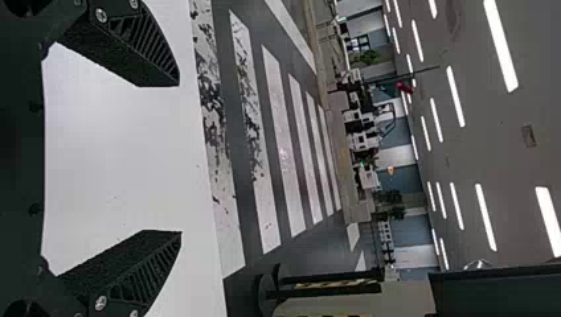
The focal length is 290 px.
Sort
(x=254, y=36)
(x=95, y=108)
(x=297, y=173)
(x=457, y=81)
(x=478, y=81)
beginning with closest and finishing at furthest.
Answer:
(x=95, y=108) < (x=254, y=36) < (x=297, y=173) < (x=478, y=81) < (x=457, y=81)

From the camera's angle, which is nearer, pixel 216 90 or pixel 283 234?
pixel 216 90

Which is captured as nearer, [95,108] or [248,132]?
[95,108]

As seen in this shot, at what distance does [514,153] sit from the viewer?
375.0 cm

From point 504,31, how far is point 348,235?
15.375ft

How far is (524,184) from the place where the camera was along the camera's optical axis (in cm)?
363.5

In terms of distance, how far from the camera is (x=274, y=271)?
99.45 inches

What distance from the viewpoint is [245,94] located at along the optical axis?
2685mm

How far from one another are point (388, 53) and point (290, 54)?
38.196 ft

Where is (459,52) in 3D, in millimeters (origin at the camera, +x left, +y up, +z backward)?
(-3105, 1873, -5066)

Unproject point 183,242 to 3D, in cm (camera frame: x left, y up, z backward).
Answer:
(16.7, -14.0, -47.0)

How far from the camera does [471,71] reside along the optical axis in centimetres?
468.2

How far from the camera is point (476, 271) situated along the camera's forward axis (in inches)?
48.73

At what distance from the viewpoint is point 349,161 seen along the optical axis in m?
7.655

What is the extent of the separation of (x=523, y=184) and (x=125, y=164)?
4645 mm

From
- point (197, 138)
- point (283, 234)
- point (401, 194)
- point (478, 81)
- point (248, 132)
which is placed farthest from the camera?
point (401, 194)

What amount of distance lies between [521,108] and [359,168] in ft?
19.066

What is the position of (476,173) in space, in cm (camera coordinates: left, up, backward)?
(-365.9, -31.5, -543.8)

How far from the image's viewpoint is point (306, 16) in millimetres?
6729

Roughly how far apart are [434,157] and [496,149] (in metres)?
5.306

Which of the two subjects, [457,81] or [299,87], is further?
[457,81]

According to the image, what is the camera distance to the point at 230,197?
6.859ft

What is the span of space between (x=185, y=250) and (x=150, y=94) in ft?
0.861
